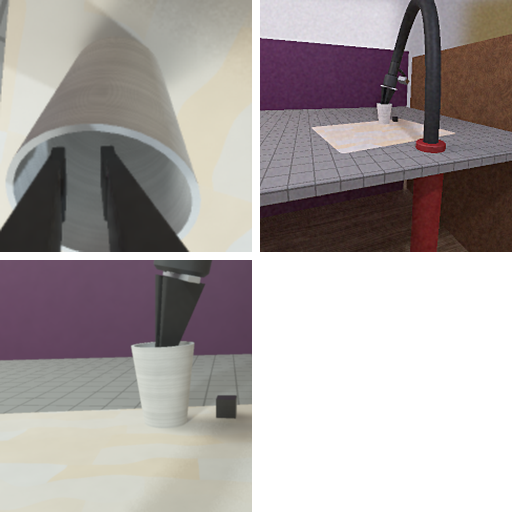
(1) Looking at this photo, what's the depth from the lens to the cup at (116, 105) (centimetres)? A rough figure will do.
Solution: 14 centimeters
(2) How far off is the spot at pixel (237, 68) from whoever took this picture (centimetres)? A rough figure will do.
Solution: 22 centimeters
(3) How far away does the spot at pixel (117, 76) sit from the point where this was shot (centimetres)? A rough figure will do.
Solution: 16 centimeters
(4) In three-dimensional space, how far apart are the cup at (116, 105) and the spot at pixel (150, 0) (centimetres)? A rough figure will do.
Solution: 8 centimeters
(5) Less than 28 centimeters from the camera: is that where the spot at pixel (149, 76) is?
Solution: yes
